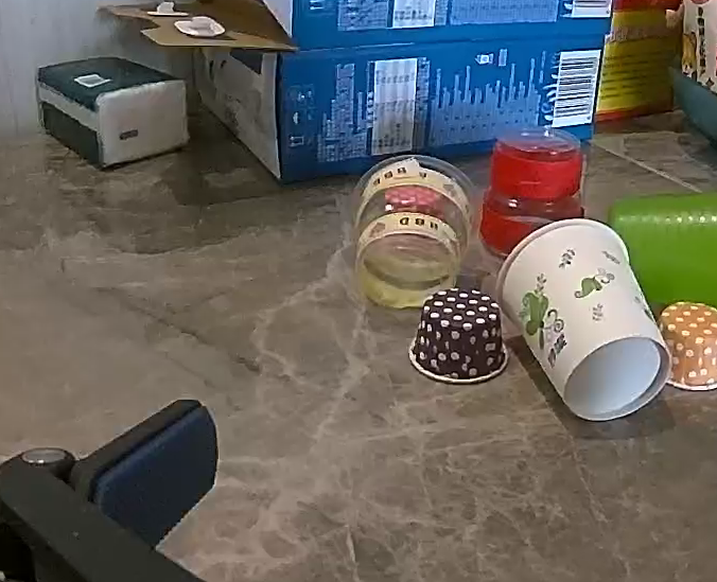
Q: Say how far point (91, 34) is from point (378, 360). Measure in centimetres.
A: About 49.3 cm.
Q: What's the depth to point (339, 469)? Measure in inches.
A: About 12.9 in.
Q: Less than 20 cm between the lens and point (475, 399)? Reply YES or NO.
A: NO.
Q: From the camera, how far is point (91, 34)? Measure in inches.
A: About 27.7 in.
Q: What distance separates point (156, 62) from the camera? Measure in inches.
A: About 28.6 in.
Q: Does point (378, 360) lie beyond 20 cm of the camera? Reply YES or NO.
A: YES.
